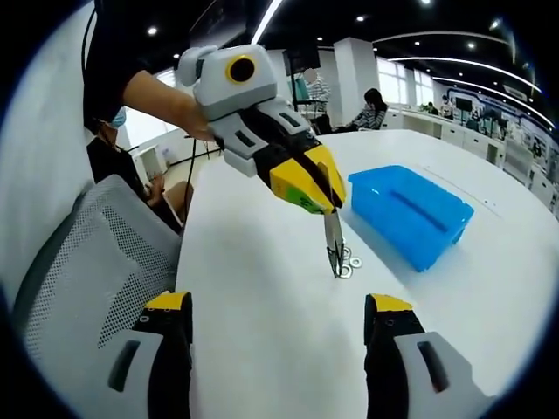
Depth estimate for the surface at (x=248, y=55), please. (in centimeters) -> The surface at (x=248, y=55) sits about 11.1 centimeters away.
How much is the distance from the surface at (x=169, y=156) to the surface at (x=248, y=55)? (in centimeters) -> approx 470.8 centimeters
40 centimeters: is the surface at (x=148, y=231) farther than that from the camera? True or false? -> false
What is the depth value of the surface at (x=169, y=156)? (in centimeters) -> Close to 376.7 centimeters.
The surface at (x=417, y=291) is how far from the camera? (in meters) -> The camera is 0.136 meters from the surface at (x=417, y=291).
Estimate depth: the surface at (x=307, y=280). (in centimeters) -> 17.9 centimeters, roughly.
